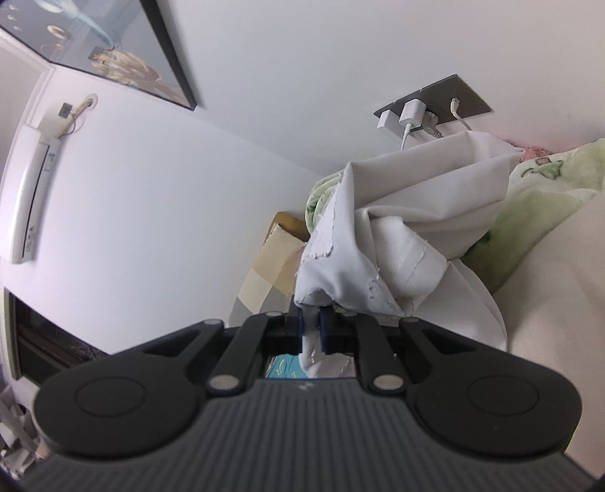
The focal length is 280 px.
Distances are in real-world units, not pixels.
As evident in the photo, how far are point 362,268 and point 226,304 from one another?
153.5cm

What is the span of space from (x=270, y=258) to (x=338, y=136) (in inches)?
27.86

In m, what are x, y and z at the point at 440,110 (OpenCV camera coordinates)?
(0.223, -0.209, 0.404)

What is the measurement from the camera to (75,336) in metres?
1.31

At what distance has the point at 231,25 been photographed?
41.3 cm

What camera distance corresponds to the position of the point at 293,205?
59.93 inches

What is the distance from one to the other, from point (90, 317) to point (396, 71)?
1.95 metres

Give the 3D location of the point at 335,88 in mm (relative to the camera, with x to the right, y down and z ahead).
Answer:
(59, -304, 530)

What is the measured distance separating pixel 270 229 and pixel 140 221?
729mm

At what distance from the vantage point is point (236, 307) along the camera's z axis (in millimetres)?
1354

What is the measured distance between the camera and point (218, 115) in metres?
1.12

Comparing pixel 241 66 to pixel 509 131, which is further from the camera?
pixel 241 66

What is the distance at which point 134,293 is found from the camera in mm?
1386

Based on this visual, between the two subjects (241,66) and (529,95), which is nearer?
(529,95)

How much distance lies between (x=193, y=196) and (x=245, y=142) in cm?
39.5

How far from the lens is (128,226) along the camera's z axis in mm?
1333

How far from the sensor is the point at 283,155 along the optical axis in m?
1.41

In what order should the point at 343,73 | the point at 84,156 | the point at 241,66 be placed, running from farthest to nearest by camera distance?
the point at 84,156, the point at 241,66, the point at 343,73

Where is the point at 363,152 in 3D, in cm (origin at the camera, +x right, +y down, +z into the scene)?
(17.3, -25.8, 84.5)

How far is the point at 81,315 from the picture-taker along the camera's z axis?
131.0 cm

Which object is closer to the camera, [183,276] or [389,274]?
[389,274]

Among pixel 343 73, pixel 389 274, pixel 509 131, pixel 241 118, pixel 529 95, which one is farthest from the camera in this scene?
pixel 241 118

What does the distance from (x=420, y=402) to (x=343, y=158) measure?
40.27 inches
